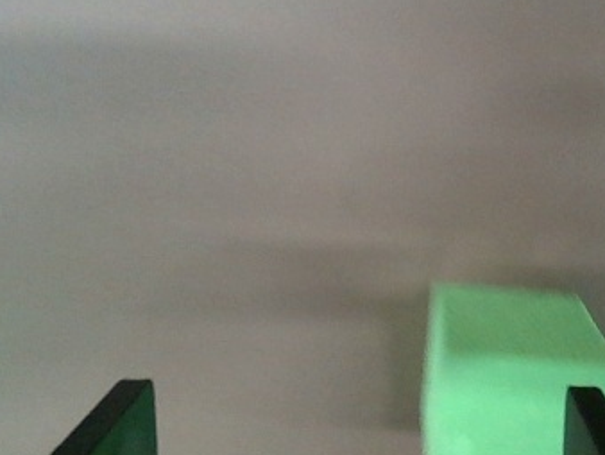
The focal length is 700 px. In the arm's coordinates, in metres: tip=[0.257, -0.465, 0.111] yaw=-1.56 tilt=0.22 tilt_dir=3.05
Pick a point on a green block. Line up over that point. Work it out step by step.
Green block: at (509, 348)
Going straight down, the gripper lands at: (384, 222)
Gap right in the picture ≈ 0.044 m
Gap up in the picture ≈ -0.022 m
Picture right, in the arm's axes = (cos(yaw), sin(yaw)) = (cos(-1.56), sin(-1.56)) = (0.011, -1.000)
Picture up, in the arm's axes = (-sin(yaw), cos(yaw)) = (1.000, 0.011)
Move = gap right * picture right + gap up * picture up = 0.044 * (0.011, -1.000) + (-0.022) * (1.000, 0.011) = (-0.022, -0.044) m
Goal = tip + move = (0.257, -0.465) + (-0.022, -0.044) = (0.235, -0.509) m
Length of the move = sqrt((-0.022)^2 + (-0.044)^2) = 0.049 m
Already lined up (within 0.02 m)? 0.049 >= 0.02, so no
